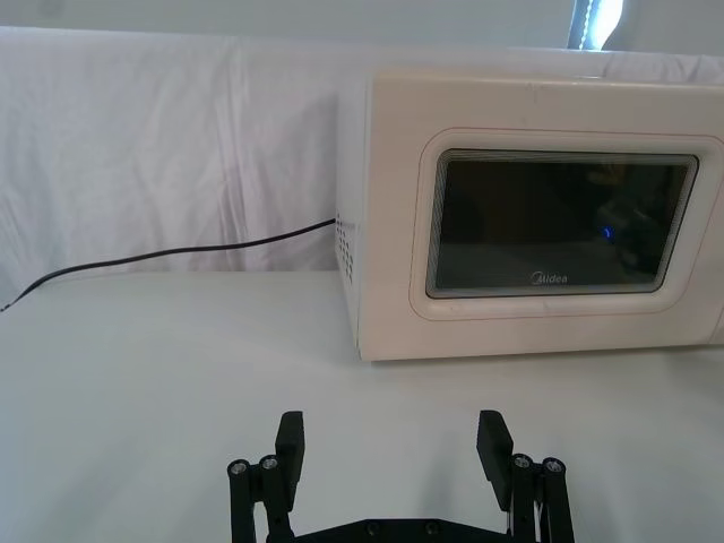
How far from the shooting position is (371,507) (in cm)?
28.1

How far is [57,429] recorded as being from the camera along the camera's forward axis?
0.337m

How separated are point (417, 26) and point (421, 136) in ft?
1.968

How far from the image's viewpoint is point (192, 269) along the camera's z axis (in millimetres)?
663

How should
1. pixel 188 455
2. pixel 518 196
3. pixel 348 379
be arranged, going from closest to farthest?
pixel 188 455 < pixel 518 196 < pixel 348 379

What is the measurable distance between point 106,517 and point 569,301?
38.6 cm

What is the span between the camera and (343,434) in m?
0.338

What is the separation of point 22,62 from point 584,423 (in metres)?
0.739

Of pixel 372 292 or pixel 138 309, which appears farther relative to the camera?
pixel 138 309

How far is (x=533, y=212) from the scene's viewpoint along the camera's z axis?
14.37 inches

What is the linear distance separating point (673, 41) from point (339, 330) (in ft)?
2.854

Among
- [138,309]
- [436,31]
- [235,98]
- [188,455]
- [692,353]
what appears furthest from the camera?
[436,31]

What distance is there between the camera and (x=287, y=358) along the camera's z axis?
429mm

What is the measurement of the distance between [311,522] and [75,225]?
0.562 metres

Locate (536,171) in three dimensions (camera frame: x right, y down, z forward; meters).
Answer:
(0.134, -0.078, 0.350)

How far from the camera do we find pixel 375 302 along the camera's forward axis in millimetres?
370

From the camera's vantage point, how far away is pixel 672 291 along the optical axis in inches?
16.21

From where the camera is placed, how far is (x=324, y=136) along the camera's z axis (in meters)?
0.628

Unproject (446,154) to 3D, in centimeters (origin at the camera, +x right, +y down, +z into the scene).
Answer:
(5.9, -8.6, 33.1)

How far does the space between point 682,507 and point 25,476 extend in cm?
43.2

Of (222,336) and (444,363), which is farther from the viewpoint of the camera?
(222,336)

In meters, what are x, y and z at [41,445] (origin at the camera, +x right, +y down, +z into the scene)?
(-0.236, 0.126, 0.323)

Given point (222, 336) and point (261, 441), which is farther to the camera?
point (222, 336)
